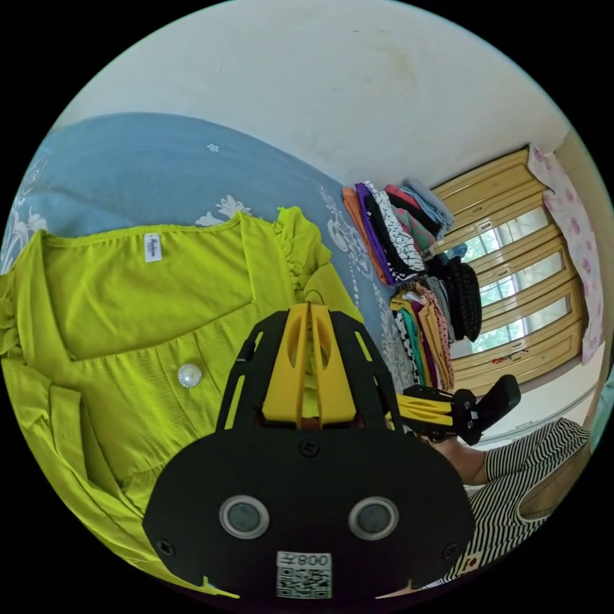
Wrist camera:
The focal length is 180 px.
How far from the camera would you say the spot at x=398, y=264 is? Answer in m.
0.699 m.
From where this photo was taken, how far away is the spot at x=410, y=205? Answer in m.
1.124 m.
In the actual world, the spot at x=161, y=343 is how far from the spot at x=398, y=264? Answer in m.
0.806 m.
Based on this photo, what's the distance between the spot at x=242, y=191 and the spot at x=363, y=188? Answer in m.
0.663 m.
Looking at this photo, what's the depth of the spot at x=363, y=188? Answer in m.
0.736 m.
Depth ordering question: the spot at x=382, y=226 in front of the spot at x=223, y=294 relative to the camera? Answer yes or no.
No.
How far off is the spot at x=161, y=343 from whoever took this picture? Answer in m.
0.173 m.
